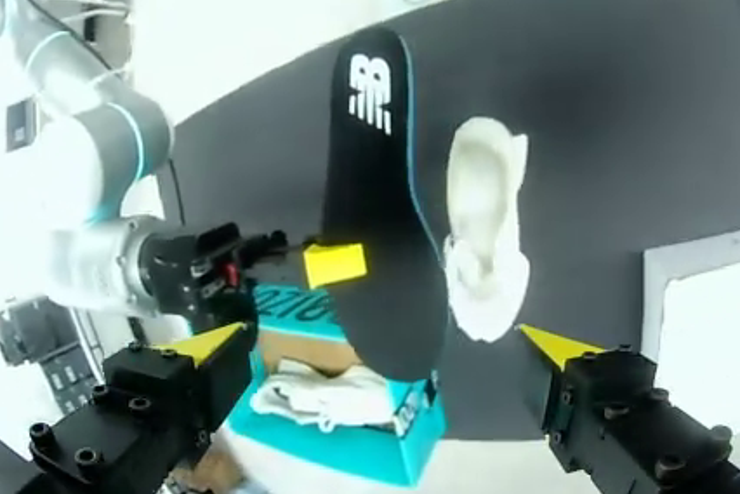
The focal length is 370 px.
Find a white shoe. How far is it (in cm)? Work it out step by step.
Position in the image: (483, 261)
Endpoints: (450, 230), (518, 229)
Apparent span = sqrt((518 - 450)^2 + (230 - 229)^2) = 68 px
Real span ≈ 7.7 cm
Distance = focal length * real span / apparent span = 370 * 7.7 / 68 = 41.9 cm
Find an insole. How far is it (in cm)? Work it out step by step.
Position in the image: (391, 313)
Endpoints: (324, 216), (415, 201)
Apparent span = sqrt((415 - 324)^2 + (216 - 201)^2) = 92 px
Real span ≈ 6.6 cm
Distance = focal length * real span / apparent span = 370 * 6.6 / 92 = 26.5 cm
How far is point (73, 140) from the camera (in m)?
0.236
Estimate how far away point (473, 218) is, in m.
0.392
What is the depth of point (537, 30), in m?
0.414
